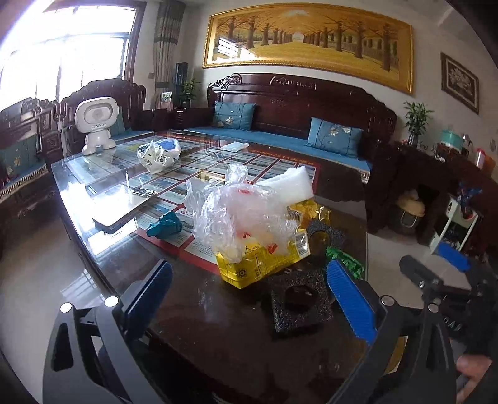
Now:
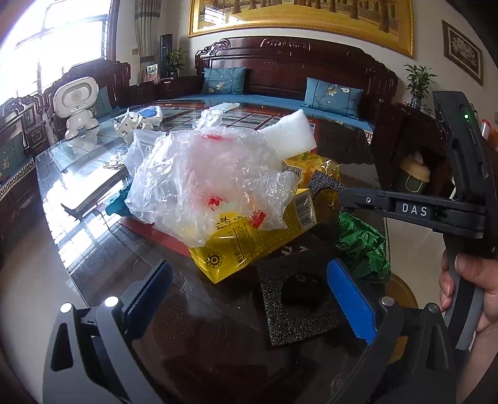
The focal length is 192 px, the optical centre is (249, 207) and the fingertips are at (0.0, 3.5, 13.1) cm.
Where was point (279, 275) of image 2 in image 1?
[283, 285]
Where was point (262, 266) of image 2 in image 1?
[271, 279]
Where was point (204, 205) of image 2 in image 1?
[241, 238]
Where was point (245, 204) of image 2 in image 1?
[265, 239]
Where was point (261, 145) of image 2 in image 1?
[276, 200]
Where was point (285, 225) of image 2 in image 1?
[288, 253]
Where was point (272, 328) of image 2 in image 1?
[277, 319]
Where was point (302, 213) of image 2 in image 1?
[299, 246]
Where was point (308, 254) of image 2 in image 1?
[303, 272]
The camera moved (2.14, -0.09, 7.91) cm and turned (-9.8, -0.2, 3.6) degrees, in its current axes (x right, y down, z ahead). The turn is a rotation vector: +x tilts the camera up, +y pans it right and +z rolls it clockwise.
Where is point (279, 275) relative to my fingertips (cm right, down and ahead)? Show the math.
In image 1: (283, 285)
Lens distortion: too large to triangulate
Depth by eye ≈ 13.8 cm
Right of the camera ≈ 2.3 cm
Down from the camera ≈ 5.1 cm
Offset = (right, down, depth) - fingertips = (2.3, 5.1, 13.8) - (0.0, 3.5, 13.1) = (2.3, 1.6, 0.7) cm
Between the fingers? maybe
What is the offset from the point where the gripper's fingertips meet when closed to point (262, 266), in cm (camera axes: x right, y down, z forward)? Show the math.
In image 1: (271, 279)
Lens distortion: too large to triangulate
Depth by eye ≈ 14.1 cm
Right of the camera ≈ 0.9 cm
Down from the camera ≈ 4.5 cm
Offset = (right, down, depth) - fingertips = (0.9, 4.5, 14.1) - (0.0, 3.5, 13.1) = (0.9, 1.0, 1.0) cm
Between the fingers? maybe
